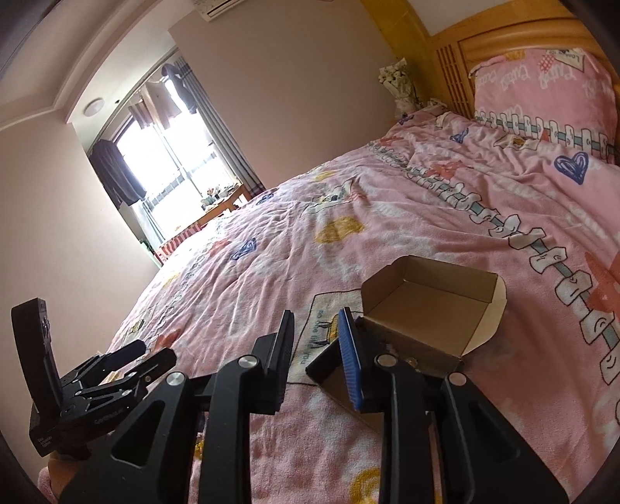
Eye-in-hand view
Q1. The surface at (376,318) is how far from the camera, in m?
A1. It's 0.289 m away.

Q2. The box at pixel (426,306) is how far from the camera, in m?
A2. It's 0.283 m away.

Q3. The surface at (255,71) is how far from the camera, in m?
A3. It's 1.434 m away.

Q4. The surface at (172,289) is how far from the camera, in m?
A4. It's 0.855 m away.

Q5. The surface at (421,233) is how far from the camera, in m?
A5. It's 0.403 m away.

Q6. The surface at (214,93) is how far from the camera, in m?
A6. It's 1.532 m away.

